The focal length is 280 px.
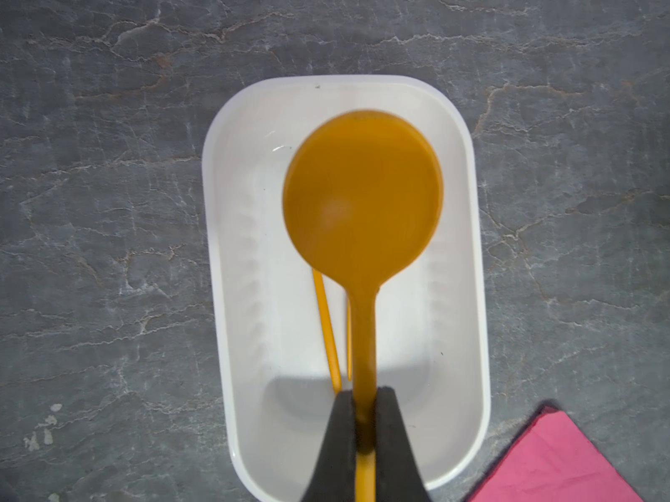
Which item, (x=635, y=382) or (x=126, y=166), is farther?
(x=635, y=382)

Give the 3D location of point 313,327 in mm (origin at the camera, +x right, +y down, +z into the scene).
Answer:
(-16, 58, 233)

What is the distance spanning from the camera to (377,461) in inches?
2.54

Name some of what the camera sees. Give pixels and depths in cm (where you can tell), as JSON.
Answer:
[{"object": "spoon", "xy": [362, 204]}, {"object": "white tub", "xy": [230, 269], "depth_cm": 17.7}]

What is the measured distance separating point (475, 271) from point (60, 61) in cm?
32.6

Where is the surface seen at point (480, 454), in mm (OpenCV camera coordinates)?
(133, 172, 247)

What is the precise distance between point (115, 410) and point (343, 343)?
0.587 ft

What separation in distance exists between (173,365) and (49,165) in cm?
16.5

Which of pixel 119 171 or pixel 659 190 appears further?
pixel 659 190

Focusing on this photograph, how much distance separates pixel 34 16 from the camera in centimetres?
22.1

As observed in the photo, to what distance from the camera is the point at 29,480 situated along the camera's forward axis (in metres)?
0.232

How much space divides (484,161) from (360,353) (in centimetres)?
22.5

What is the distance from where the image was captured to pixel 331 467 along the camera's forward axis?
6.5 cm

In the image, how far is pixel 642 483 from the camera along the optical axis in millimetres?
258

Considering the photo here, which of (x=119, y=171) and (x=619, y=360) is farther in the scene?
(x=619, y=360)

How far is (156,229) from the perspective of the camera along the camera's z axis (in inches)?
9.03

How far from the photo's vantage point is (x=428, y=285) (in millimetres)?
230

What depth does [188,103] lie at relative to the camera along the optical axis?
22.7 cm
